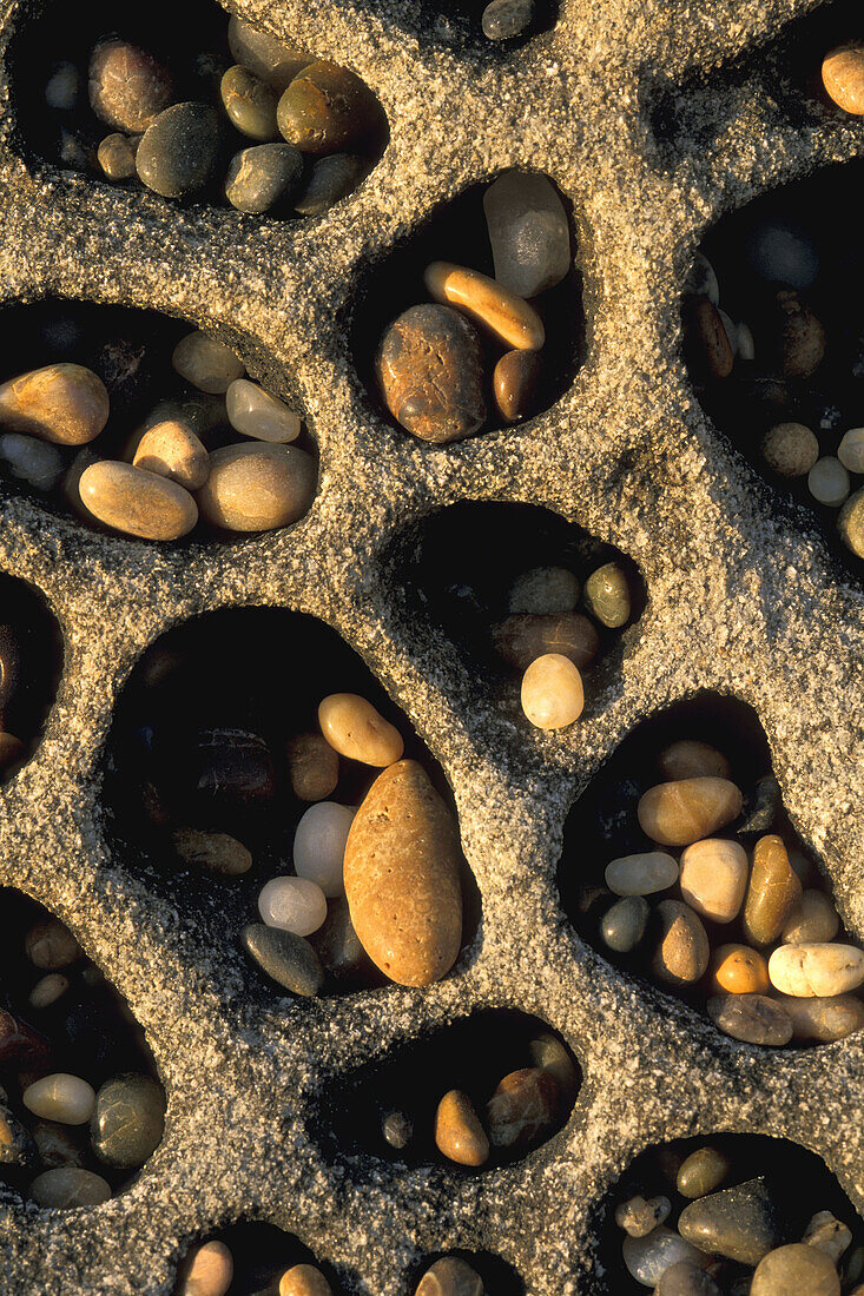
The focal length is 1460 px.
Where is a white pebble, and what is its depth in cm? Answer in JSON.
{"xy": [323, 845], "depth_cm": 46.6}
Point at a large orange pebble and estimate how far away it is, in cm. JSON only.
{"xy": [404, 878], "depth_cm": 44.5}
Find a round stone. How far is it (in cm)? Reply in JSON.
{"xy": [433, 374], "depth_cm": 45.1}
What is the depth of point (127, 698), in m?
0.461
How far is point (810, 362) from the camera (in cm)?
48.1
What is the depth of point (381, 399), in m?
0.462
